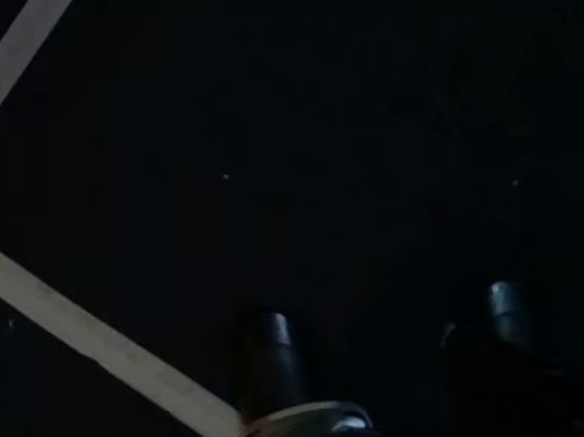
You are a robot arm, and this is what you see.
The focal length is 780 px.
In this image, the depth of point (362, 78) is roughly 0.658 m.
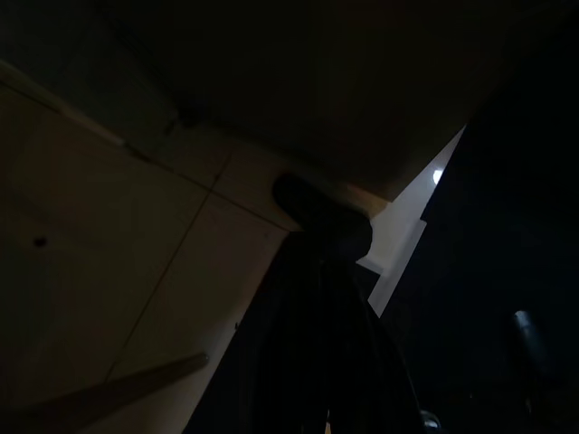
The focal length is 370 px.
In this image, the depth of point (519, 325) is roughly 0.642 m.
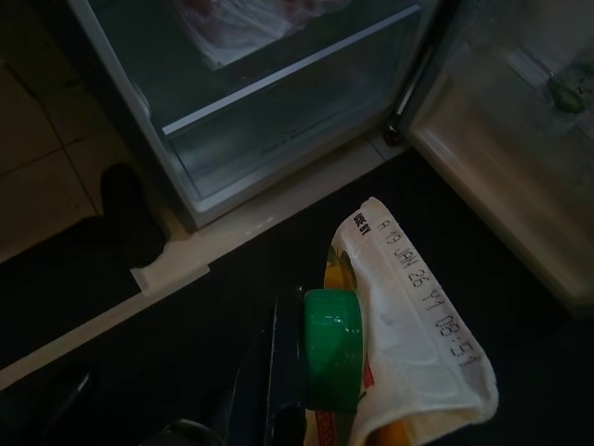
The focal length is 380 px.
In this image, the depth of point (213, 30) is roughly 0.497 m.
